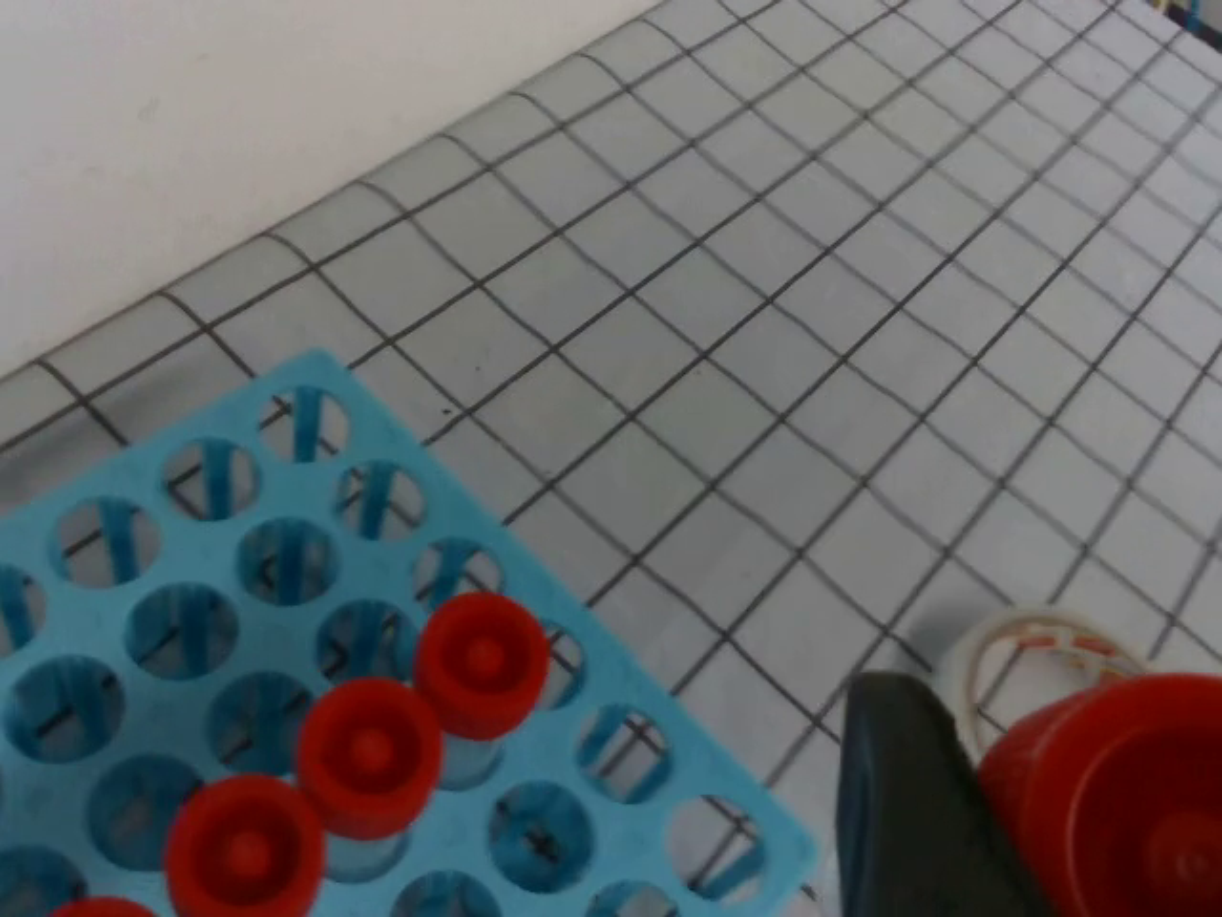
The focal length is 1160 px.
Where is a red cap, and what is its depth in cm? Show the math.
Pixel: (482, 650)
Edge pixels: (453, 732), (507, 599)
Span in pixels = sqrt((507 - 453)^2 + (732 - 599)^2) = 144 px
Real span ≈ 3.0 cm
Depth = focal length * real span / span in pixels = 1160 * 3.0 / 144 = 24.2 cm
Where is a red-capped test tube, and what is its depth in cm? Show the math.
Pixel: (371, 736)
Edge pixels: (298, 780), (438, 780)
Span in pixels = 438 - 298 = 140 px
Real span ≈ 2.6 cm
Depth = focal length * real span / span in pixels = 1160 * 2.6 / 140 = 21.5 cm
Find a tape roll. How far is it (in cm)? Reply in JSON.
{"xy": [1058, 631], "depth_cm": 41.6}
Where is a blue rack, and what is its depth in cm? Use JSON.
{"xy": [180, 612], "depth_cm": 30.6}
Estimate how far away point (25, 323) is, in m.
0.373
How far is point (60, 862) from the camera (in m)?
0.253
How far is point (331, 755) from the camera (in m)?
0.227
